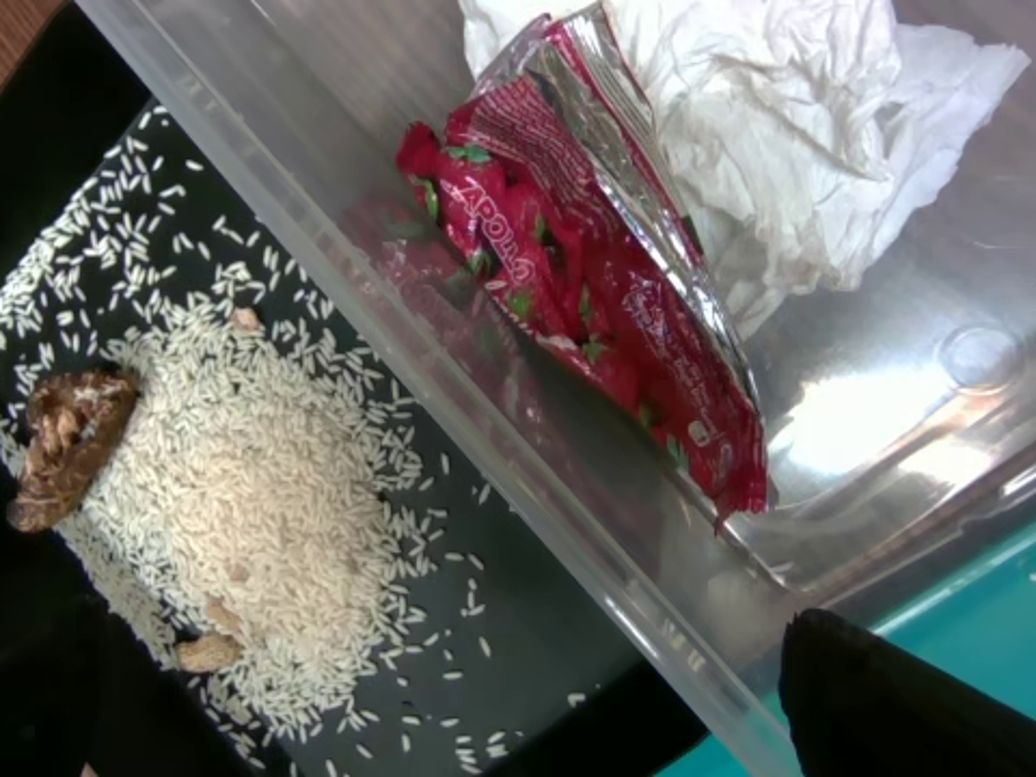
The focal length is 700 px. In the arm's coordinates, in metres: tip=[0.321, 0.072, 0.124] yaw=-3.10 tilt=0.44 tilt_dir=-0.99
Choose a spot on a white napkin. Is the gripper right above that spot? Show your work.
White napkin: pixel (821, 100)
Spot straight below the gripper: (545, 469)
Offset right in the picture: about 0.065 m
Offset up in the picture: about 0.095 m
Picture right, in the arm's axes = (cos(yaw), sin(yaw)) = (cos(-3.10), sin(-3.10)) = (-0.999, -0.042)
Picture up, in the arm's axes = (-sin(yaw), cos(yaw)) = (0.042, -0.999)
Move = offset right * picture right + offset up * picture up = 0.065 * (-0.999, -0.042) + 0.095 * (0.042, -0.999) = (-0.061, -0.098) m
Target = tip + move = (0.321, 0.072) + (-0.061, -0.098) = (0.260, -0.026) m
Distance to move = sqrt((-0.061)^2 + (-0.098)^2) = 0.115 m
Lined up (within 0.02 m)? 0.115 >= 0.02, so no
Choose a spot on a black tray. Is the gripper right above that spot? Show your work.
Black tray: pixel (67, 106)
Spot straight below the gripper: (545, 469)
Offset right in the picture: about -0.153 m
Offset up in the picture: about 0.112 m
Picture right, in the arm's axes = (cos(yaw), sin(yaw)) = (cos(-3.10), sin(-3.10)) = (-0.999, -0.042)
Picture up, in the arm's axes = (-sin(yaw), cos(yaw)) = (0.042, -0.999)
Move = offset right * picture right + offset up * picture up = -0.153 * (-0.999, -0.042) + 0.112 * (0.042, -0.999) = (0.158, -0.105) m
Target = tip + move = (0.321, 0.072) + (0.158, -0.105) = (0.479, -0.033) m
Distance to move = sqrt(0.158^2 + (-0.105)^2) = 0.190 m
Lined up (within 0.02 m)? 0.190 >= 0.02, so no
